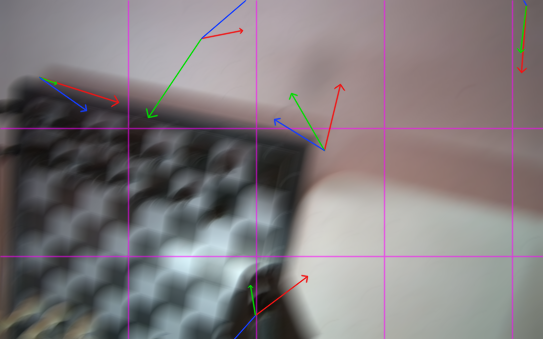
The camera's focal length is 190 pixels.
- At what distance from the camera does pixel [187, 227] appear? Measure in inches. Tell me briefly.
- 6.0 in from the camera.
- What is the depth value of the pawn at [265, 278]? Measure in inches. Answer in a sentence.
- The depth is 3.5 in.
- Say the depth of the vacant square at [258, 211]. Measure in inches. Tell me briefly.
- Somewhere near 5.6 in.
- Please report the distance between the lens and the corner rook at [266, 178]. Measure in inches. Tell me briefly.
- Depth: 5.4 in.
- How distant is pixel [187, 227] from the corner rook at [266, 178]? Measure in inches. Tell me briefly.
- Close to 2.9 in.
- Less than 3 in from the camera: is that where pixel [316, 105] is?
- No.
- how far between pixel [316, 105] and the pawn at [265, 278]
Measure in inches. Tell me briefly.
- About 4.8 in.
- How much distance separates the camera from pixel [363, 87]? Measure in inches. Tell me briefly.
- Estimated at 5.7 in.
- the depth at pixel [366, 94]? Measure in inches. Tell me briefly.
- About 5.8 in.
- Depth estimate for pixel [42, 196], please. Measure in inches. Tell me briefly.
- Depth: 6.6 in.
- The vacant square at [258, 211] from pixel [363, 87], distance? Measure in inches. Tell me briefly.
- approx 4.7 in
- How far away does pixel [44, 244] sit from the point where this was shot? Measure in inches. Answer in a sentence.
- It's about 6.8 in away.
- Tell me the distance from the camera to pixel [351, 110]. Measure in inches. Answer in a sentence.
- Its depth is about 5.8 in.
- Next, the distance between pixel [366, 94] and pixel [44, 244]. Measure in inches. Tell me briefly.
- ~11.9 in
